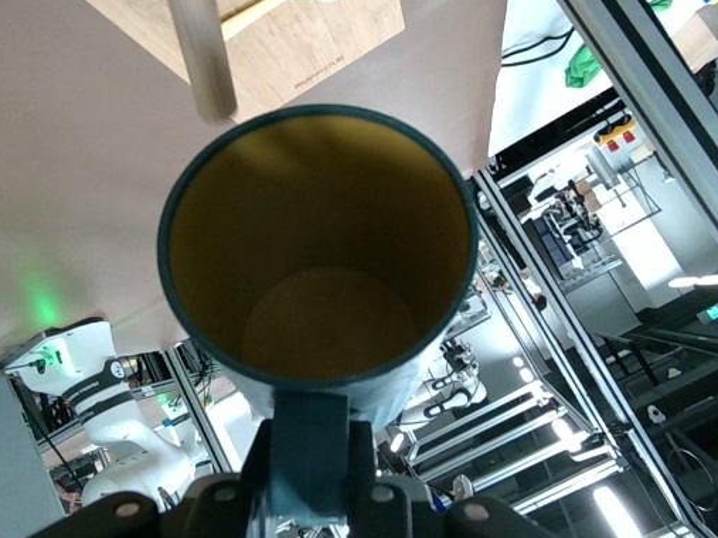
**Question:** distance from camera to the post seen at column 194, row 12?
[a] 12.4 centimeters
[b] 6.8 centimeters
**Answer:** a

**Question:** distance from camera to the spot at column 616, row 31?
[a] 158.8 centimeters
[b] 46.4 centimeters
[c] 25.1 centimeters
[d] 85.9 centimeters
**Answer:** b

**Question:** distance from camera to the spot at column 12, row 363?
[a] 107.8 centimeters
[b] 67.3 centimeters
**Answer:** a

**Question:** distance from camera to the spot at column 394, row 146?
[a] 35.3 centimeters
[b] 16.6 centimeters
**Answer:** b

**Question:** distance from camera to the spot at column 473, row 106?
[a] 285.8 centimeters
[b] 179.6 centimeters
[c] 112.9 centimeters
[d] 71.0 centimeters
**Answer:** c

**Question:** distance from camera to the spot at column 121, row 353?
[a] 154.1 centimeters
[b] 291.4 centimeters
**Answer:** a

